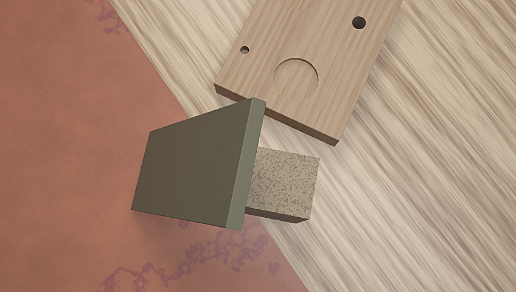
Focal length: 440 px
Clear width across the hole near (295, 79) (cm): 4.0
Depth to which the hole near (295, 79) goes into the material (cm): 0.4
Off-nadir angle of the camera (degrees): 12
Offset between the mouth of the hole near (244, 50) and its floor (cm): 0.8
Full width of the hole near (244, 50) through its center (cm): 0.8
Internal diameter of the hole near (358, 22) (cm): 1.3
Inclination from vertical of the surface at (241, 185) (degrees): 58
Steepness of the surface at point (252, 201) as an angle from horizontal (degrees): 0
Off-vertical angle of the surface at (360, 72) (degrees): 90
